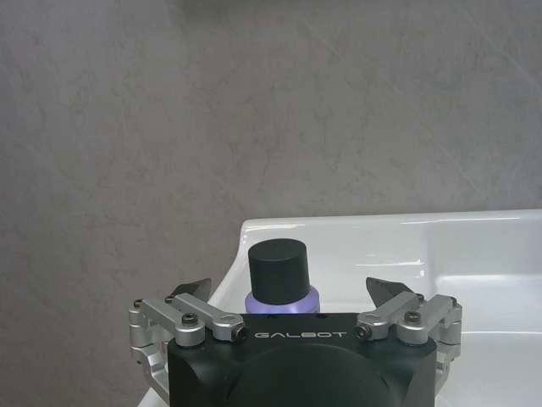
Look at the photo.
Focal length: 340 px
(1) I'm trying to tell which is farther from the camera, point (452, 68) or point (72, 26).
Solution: point (72, 26)
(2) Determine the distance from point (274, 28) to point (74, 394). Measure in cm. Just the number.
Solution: 62.7
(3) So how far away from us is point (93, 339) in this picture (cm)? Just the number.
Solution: 50.4
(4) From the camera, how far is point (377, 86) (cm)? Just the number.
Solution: 34.1
